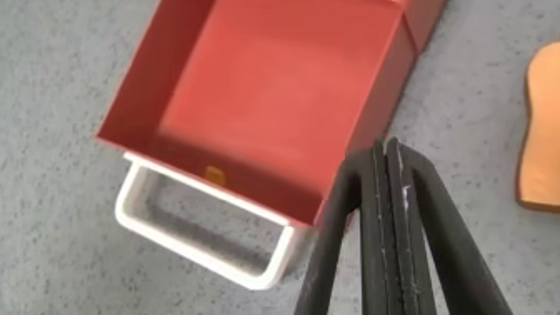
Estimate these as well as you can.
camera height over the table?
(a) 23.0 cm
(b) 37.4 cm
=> (b)
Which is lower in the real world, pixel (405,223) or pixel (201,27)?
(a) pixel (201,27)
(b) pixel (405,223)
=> (a)
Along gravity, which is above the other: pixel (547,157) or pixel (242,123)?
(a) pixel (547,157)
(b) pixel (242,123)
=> (a)
